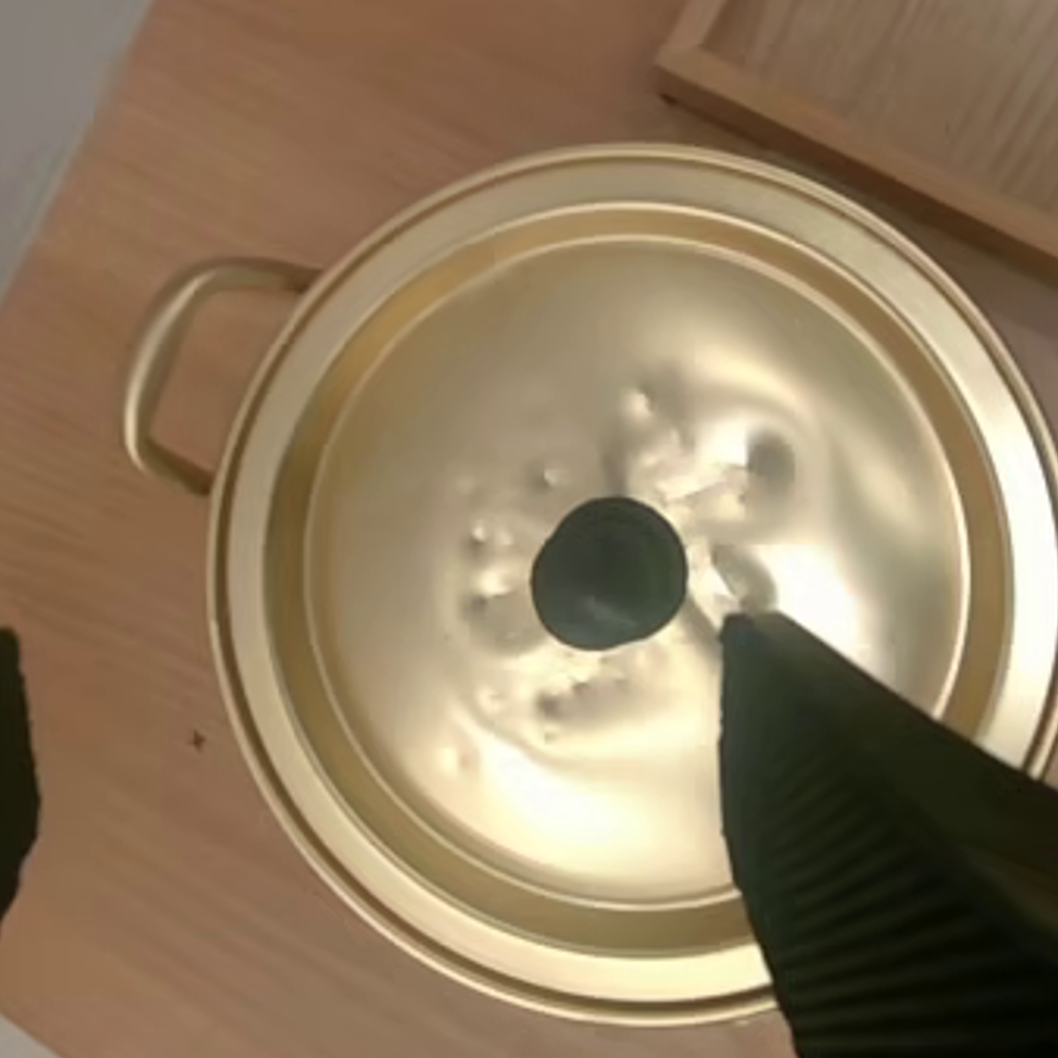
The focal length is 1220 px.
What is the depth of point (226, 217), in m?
0.34
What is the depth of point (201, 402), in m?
0.34
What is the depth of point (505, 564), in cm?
24.5
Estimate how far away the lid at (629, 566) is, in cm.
24.5
